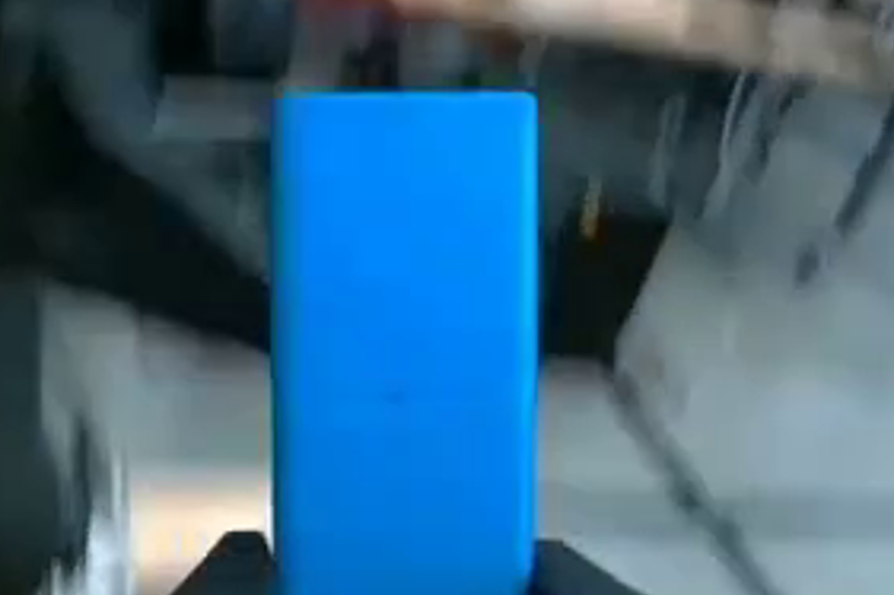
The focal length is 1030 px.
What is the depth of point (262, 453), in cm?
214.4
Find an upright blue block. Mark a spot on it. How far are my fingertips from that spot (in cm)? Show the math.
Where the fingertips would meet: pixel (414, 574), depth ≈ 10.9 cm
Upright blue block: pixel (402, 469), depth ≈ 9.1 cm
Ahead = object depth - fingertip depth = 9.1 - 10.9 = -1.8 cm
Right of the fingertips ≈ -0.3 cm
Down from the fingertips ≈ -1.2 cm
Distance = √(ahead² + right² + down²) = √((-1.8)² + (-0.3)² + (-1.2)²) = 2.2 cm
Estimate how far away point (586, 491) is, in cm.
233.1
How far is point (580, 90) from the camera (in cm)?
390.1
